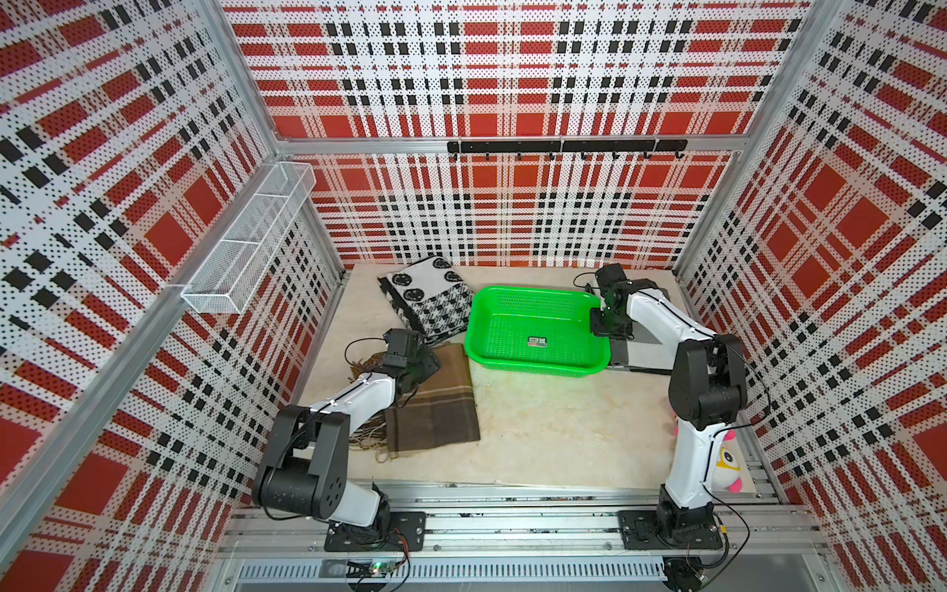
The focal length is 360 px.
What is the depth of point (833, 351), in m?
0.715
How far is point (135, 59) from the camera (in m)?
0.575
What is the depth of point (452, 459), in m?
0.853
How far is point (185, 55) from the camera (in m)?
0.670
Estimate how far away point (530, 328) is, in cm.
108.5
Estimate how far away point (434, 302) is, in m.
1.094
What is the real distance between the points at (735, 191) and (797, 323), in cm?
40.7
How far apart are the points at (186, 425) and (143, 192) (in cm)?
41.1
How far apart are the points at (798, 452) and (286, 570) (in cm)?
110.5
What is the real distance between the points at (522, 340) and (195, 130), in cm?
86.1
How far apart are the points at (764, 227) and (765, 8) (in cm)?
45.4
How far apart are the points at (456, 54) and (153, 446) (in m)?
0.929
